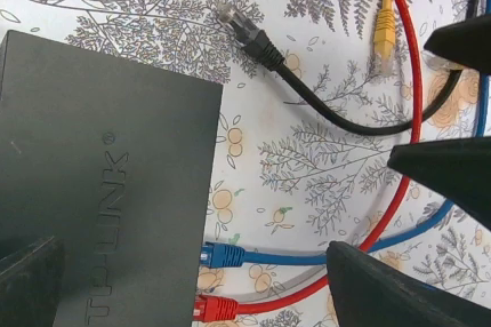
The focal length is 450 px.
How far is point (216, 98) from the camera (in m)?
0.218
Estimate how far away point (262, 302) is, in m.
0.261
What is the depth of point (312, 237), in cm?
29.1
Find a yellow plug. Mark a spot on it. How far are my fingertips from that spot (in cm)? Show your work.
Where the fingertips would meet: pixel (194, 250), depth ≈ 14.9 cm
Yellow plug: pixel (384, 38), depth ≈ 29.3 cm
Ahead = object depth - fingertip depth = 29.3 - 14.9 = 14.4 cm
Right of the fingertips ≈ 12.3 cm
Down from the fingertips ≈ -12.2 cm
Distance = √(ahead² + right² + down²) = √(14.4² + 12.3² + (-12.2)²) = 22.5 cm
